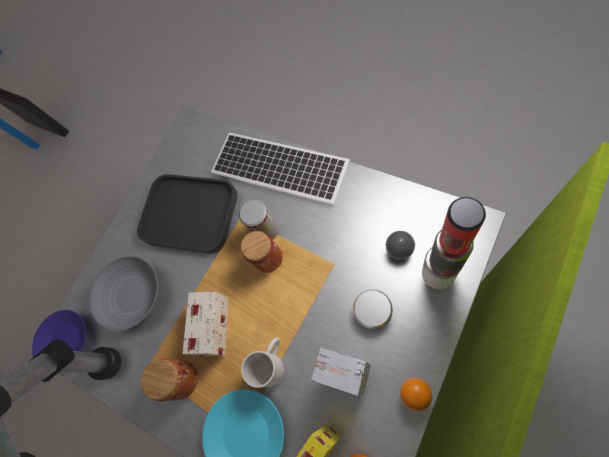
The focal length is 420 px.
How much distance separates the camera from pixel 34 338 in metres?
1.067

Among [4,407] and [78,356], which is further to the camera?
[78,356]

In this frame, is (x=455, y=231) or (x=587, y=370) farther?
(x=587, y=370)

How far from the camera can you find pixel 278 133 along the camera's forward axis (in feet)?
7.362

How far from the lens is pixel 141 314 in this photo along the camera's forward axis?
1.040 meters

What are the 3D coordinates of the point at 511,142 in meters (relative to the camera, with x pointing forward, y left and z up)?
(1.964, -0.975, 0.406)

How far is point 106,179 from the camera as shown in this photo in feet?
7.798

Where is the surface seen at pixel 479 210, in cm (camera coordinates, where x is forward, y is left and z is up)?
(60.0, -25.2, 2.6)

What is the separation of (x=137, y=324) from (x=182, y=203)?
33.2cm

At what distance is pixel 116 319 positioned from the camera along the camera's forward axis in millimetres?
1048

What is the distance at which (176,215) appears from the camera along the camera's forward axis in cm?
112.4

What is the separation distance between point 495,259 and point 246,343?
127.5 cm

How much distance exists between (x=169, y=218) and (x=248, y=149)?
0.283 m

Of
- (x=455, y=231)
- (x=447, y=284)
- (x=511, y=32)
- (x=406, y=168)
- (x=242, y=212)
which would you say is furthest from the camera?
(x=511, y=32)

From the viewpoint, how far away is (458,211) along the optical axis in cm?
60.6

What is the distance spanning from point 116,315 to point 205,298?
280mm

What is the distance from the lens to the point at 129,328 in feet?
3.439
